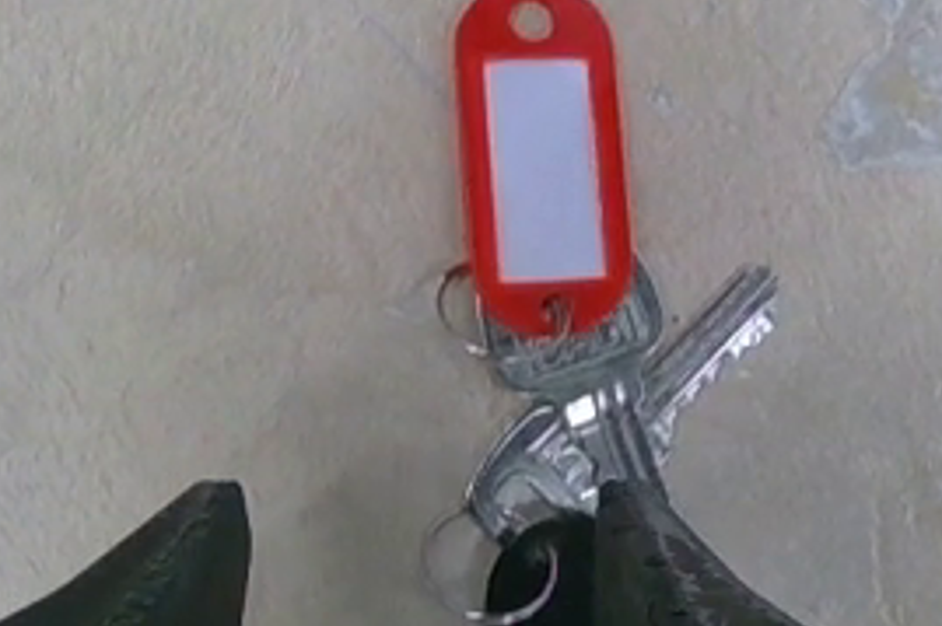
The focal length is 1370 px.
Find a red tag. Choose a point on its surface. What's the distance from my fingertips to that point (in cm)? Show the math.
Where the fingertips would meet: pixel (418, 517), depth ≈ 14.8 cm
Red tag: pixel (534, 57), depth ≈ 18.4 cm
Ahead = object depth - fingertip depth = 18.4 - 14.8 = 3.6 cm
Right of the fingertips ≈ 1.4 cm
Down from the fingertips ≈ -5.6 cm
Total distance = √(ahead² + right² + down²) = √(3.6² + 1.4² + (-5.6)²) = 6.8 cm
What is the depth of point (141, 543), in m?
0.121
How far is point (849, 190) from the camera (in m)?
0.194
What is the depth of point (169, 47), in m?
0.176
